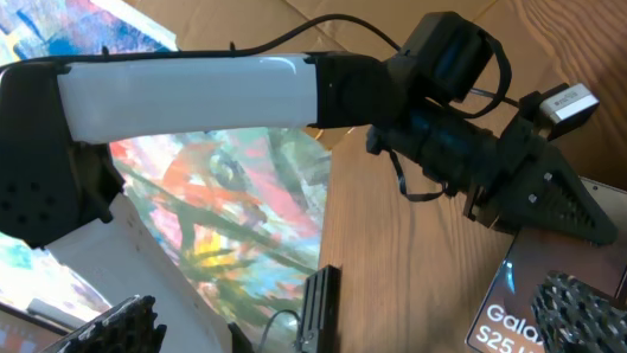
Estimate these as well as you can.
Say the depth of pixel [442, 254]. In cm, please.
43.1
Say the depth of pixel [202, 164]. In cm, please.
102.0
Say the depth of pixel [262, 216]. In cm, please.
112.6
Say the depth of pixel [442, 115]. In cm, please.
31.3
Say the depth of pixel [95, 119]. In cm, please.
25.6
Say the depth of pixel [330, 138]. In cm, please.
87.7
Between pixel [202, 164] and pixel [442, 254], what's the distance (cm)?
74.4
